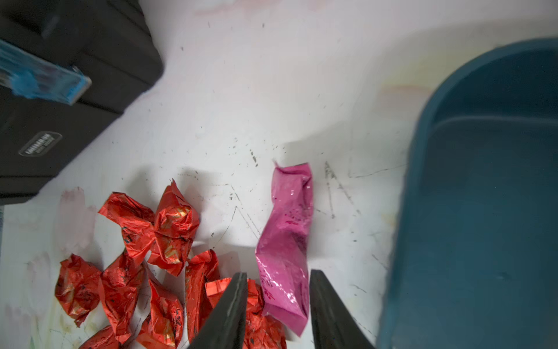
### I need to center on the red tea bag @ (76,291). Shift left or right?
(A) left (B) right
A

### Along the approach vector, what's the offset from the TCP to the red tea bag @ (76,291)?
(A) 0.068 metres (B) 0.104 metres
B

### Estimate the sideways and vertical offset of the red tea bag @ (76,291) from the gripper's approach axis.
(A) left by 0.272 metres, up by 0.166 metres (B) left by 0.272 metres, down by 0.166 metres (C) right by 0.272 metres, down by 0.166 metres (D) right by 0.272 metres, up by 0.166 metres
B

